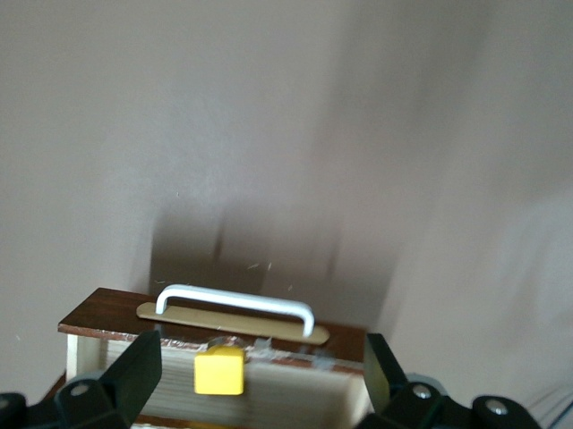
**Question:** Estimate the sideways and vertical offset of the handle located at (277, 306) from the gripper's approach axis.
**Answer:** right: 0.1 centimeters and down: 5.7 centimeters

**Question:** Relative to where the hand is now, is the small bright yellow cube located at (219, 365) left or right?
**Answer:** left

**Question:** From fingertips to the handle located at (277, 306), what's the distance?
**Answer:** about 20.1 centimeters

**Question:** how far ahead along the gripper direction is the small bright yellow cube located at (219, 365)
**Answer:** about 18.4 centimeters

